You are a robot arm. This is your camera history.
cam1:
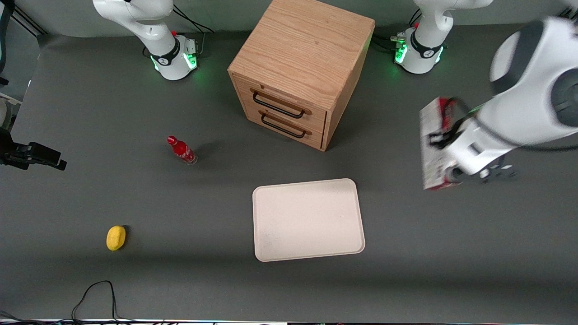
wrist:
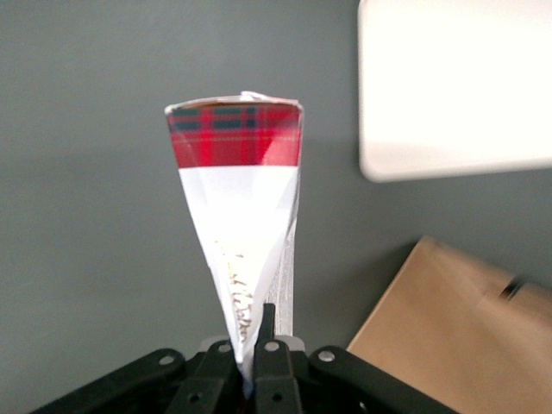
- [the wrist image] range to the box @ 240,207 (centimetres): 12.6
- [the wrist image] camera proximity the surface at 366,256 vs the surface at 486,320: surface at 486,320
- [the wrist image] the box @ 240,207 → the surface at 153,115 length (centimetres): 42.3
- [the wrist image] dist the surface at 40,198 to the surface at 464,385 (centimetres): 65.0
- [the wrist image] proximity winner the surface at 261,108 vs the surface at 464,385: surface at 261,108
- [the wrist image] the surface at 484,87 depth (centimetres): 46.7
